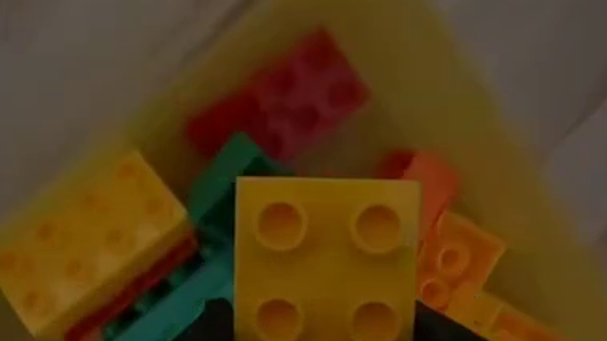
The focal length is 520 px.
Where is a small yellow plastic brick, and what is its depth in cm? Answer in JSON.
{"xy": [68, 260], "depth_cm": 17.2}
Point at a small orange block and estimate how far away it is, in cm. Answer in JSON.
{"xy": [417, 165], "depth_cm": 19.1}
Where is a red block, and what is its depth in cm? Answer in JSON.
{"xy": [74, 338], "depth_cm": 18.9}
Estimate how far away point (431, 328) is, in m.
0.087
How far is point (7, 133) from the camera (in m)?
0.205
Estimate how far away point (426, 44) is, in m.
0.215
